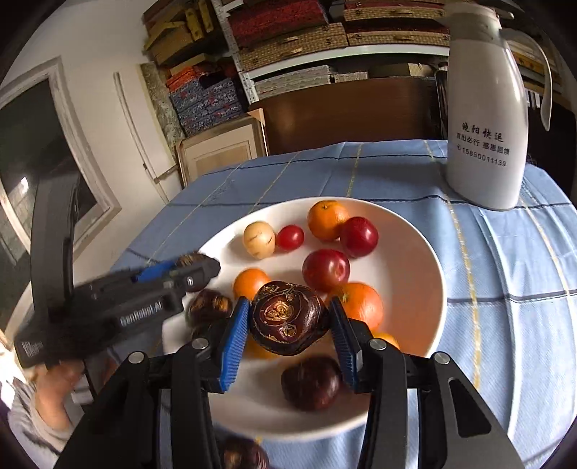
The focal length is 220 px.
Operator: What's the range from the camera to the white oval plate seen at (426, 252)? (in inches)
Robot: 7 in from the camera.
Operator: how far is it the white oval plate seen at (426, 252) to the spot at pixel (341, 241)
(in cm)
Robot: Roughly 8 cm in a straight line.
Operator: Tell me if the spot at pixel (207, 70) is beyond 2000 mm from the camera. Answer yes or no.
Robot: No
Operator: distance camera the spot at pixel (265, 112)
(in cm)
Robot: 100 cm from the camera.
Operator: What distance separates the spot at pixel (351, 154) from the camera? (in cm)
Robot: 44 cm or so.
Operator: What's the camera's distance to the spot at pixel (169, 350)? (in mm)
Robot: 156 mm from the camera.
